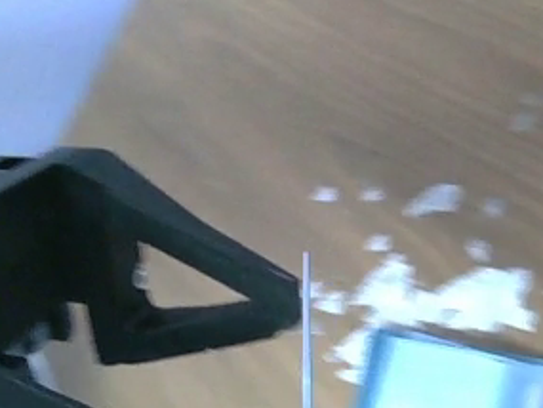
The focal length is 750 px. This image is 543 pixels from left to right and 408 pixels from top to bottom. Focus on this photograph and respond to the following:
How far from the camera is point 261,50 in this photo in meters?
0.485

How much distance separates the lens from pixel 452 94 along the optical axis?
13.85 inches

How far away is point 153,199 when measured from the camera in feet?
0.688

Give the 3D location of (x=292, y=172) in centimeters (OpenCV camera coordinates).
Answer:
(1.2, -1.8, 42.3)

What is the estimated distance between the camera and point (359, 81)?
1.327 ft

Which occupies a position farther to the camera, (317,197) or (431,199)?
(317,197)

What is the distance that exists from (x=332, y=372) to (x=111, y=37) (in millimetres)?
458

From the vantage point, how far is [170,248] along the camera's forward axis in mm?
204

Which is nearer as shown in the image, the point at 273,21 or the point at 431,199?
the point at 431,199

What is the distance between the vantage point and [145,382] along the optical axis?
1.531ft

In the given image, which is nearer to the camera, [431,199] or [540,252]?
[540,252]

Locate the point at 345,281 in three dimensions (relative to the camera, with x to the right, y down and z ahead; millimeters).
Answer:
(37, 38, 366)

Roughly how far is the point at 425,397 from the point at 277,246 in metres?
0.141

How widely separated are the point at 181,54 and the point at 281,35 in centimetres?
11.6

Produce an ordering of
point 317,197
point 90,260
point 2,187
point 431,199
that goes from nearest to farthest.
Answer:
point 2,187 < point 90,260 < point 431,199 < point 317,197

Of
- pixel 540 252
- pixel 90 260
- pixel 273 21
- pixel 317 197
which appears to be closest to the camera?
pixel 90 260

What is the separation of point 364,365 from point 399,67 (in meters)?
0.155

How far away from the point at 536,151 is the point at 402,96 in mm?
88

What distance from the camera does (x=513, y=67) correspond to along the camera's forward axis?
330mm

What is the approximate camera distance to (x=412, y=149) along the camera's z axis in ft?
1.180

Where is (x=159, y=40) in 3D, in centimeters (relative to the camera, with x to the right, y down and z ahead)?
(-8.8, -12.8, 59.9)

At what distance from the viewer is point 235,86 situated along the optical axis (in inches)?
19.45

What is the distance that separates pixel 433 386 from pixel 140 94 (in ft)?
1.245
